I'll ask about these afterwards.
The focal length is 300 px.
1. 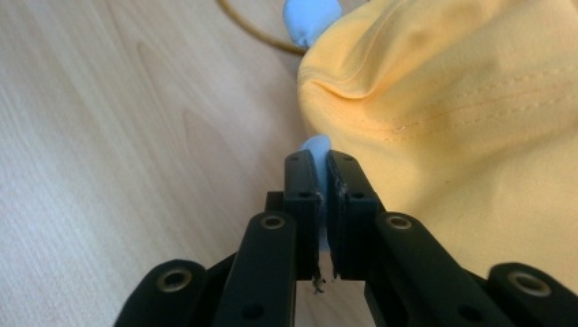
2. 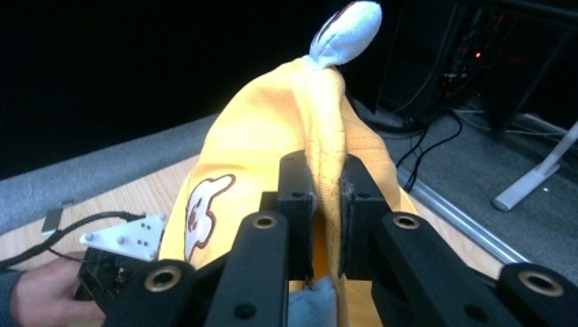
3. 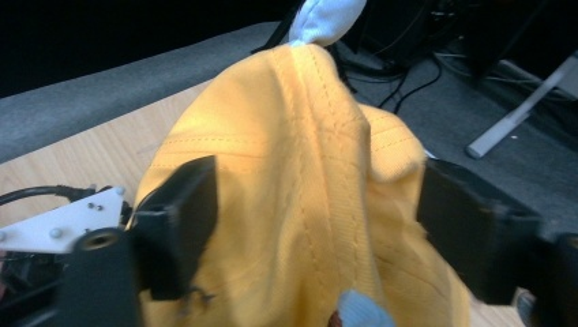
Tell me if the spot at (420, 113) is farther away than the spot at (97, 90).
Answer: yes
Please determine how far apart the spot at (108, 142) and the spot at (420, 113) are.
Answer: The distance from the spot at (108, 142) to the spot at (420, 113) is 1395 millimeters.
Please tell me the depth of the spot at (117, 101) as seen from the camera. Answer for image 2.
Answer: Seen from the camera, the spot at (117, 101) lies at a depth of 1245 millimeters.
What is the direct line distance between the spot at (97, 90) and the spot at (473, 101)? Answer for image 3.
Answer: The 3D distance between the spot at (97, 90) and the spot at (473, 101) comes to 1790 millimeters.
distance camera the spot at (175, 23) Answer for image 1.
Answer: The spot at (175, 23) sits 212 millimeters from the camera.
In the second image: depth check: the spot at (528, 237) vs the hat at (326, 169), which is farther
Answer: Given the spot at (528, 237) and the hat at (326, 169), the farther one from the lens is the spot at (528, 237).
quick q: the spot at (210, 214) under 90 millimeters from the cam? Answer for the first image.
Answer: no
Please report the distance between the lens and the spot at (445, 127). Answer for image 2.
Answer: The camera is separated from the spot at (445, 127) by 1740 millimeters.
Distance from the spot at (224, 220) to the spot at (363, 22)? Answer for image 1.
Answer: distance from the spot at (363, 22) to the spot at (224, 220) is roughly 144 millimeters
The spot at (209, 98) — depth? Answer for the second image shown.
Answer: The spot at (209, 98) appears at a camera distance of 1472 millimeters.
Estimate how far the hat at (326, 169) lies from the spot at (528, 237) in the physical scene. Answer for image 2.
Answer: Measured in 3D, the distance from the spot at (528, 237) to the hat at (326, 169) is 1482 millimeters.
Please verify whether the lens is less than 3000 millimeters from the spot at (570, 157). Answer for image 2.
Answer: yes
